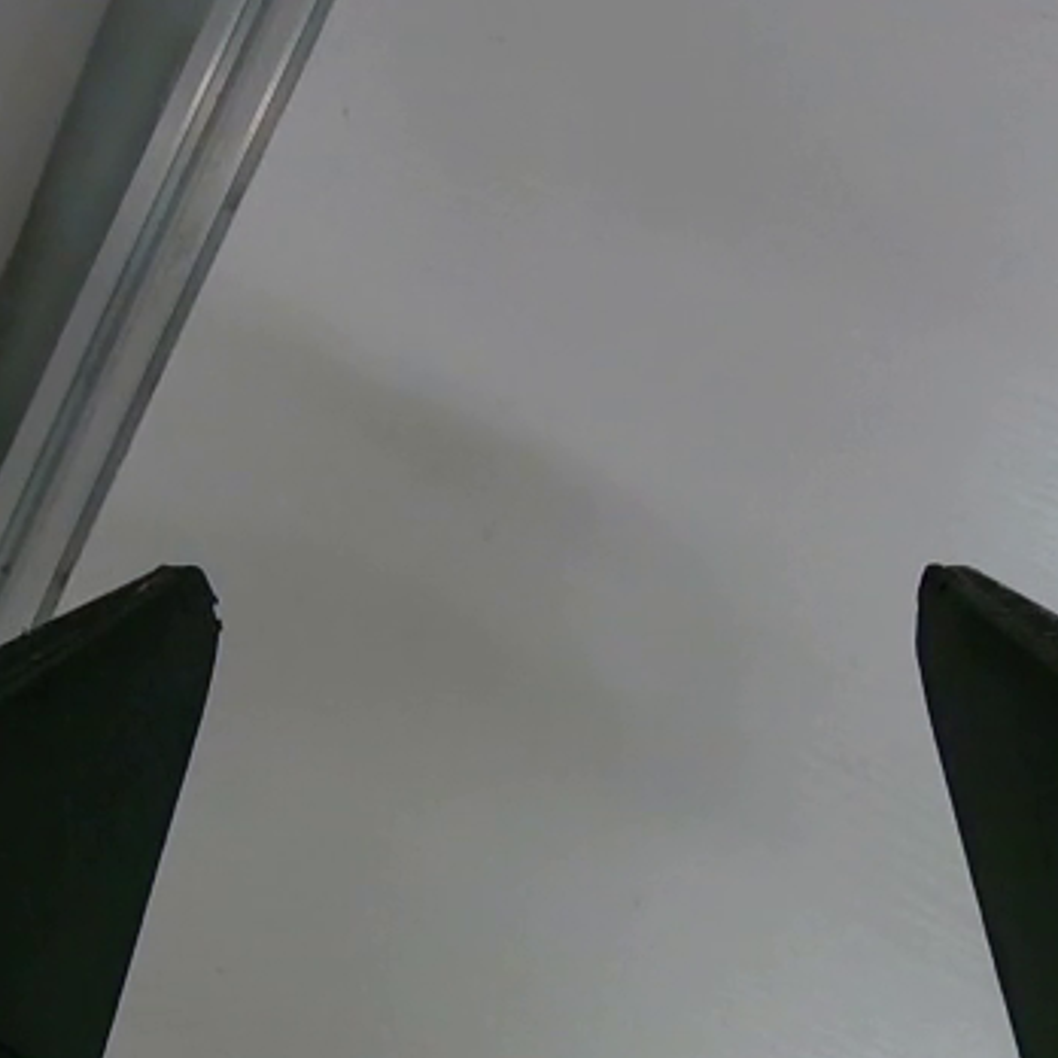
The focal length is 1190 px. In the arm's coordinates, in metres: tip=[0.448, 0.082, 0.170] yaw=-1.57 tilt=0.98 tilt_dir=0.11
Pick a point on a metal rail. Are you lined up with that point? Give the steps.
Metal rail: at (202, 174)
Going straight down, the gripper lands at: (676, 578)
Gap right in the picture ~ -0.138 m
Gap up in the picture ~ 0.116 m
Picture right, in the arm's axes = (cos(yaw), sin(yaw)) = (cos(-1.57), sin(-1.57)) = (0.001, -1.000)
Picture up, in the arm's axes = (-sin(yaw), cos(yaw)) = (1.000, 0.001)
Move = gap right * picture right + gap up * picture up = -0.138 * (0.001, -1.000) + 0.116 * (1.000, 0.001) = (0.116, 0.138) m
Goal = tip + move = (0.448, 0.082) + (0.116, 0.138) = (0.564, 0.220) m
Distance to move = sqrt(0.116**2 + 0.138**2) = 0.180 m
Lined up (within 0.02 m)? 0.180 >= 0.02, so no
